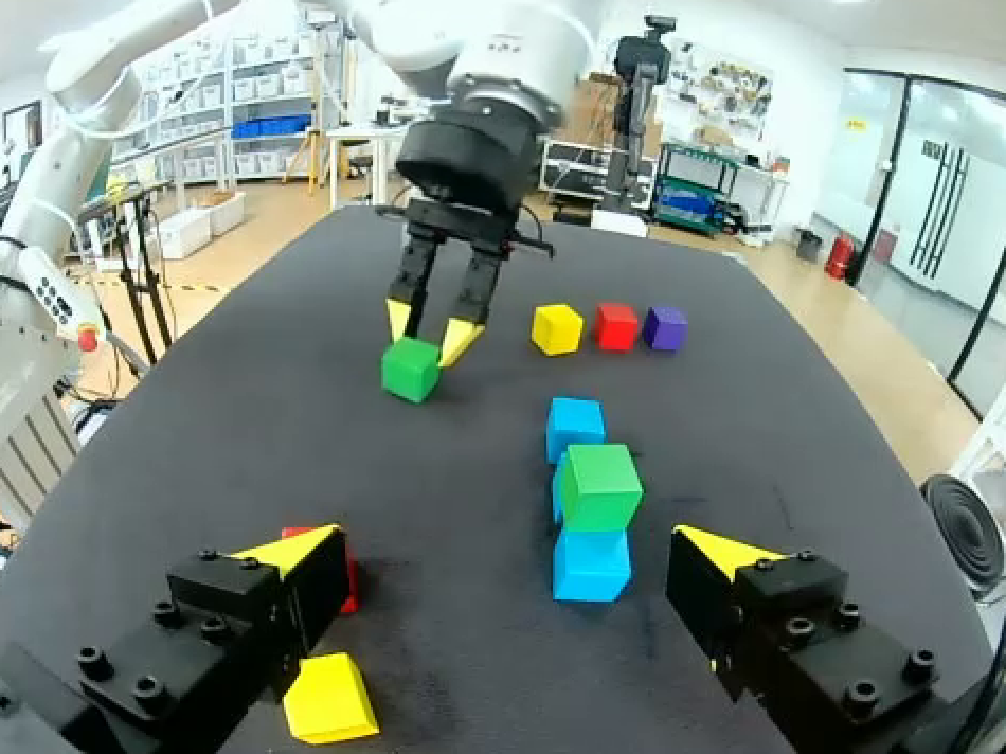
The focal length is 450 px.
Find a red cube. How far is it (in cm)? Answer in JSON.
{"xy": [617, 322], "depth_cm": 37.8}
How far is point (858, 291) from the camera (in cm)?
345.8
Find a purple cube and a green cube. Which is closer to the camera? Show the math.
Purple cube: pixel (668, 327), depth ≈ 39.2 cm
Green cube: pixel (602, 488), depth ≈ 18.3 cm
Depths: 18.3 < 39.2
Answer: green cube
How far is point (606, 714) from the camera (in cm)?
14.9
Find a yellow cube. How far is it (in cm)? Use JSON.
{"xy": [329, 708], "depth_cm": 11.3}
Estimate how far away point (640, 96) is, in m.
2.02
